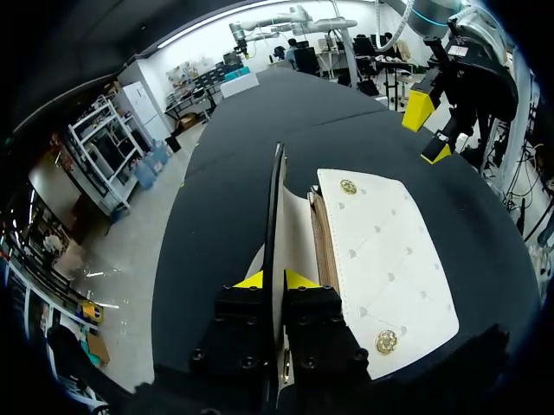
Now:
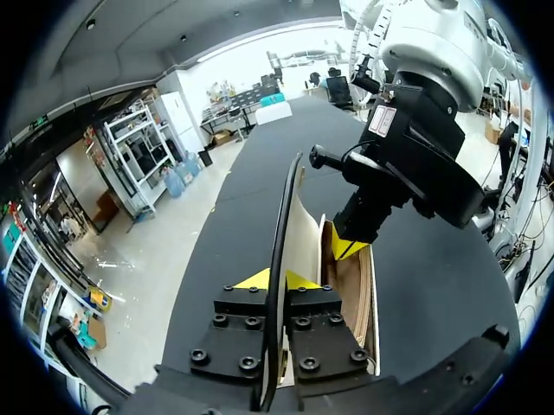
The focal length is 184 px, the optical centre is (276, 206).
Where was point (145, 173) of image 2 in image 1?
[115, 169]
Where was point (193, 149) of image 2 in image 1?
[160, 136]
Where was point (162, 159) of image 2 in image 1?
[130, 152]
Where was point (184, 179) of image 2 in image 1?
[154, 168]
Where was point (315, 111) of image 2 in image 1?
[284, 78]
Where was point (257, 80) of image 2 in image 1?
[220, 59]
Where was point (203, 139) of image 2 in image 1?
[169, 125]
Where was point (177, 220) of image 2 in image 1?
[153, 212]
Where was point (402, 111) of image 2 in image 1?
moved
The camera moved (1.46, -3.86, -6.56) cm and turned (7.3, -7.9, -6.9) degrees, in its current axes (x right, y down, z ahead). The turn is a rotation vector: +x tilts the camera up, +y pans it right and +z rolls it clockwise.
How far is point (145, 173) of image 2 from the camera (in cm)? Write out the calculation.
In image 1: (115, 169)
Lens distortion: too large to triangulate
Depth by eye: about 294.9 cm
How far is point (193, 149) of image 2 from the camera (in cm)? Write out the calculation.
In image 1: (160, 136)
Lens distortion: too large to triangulate
Depth by eye: about 432.9 cm
